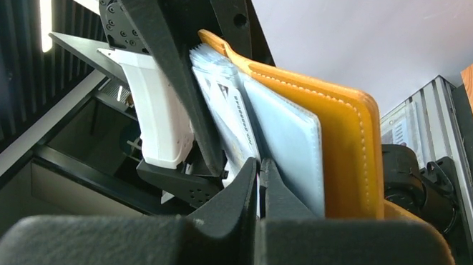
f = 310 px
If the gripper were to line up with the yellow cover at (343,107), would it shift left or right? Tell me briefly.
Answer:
From what I can see, right.
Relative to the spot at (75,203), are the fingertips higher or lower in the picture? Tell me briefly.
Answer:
The fingertips are higher in the picture.
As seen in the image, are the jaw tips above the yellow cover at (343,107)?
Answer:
No.
